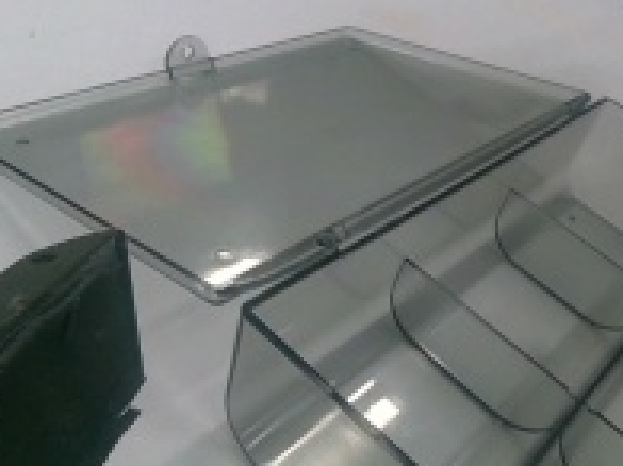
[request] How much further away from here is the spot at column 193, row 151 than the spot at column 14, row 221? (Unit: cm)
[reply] 4 centimetres
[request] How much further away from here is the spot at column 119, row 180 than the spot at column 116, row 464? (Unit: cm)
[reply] 7 centimetres
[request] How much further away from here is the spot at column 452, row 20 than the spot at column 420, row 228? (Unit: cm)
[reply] 20 centimetres
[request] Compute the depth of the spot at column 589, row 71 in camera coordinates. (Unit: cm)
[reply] 38 centimetres
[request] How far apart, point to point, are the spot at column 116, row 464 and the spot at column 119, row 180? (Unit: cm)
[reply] 10 centimetres
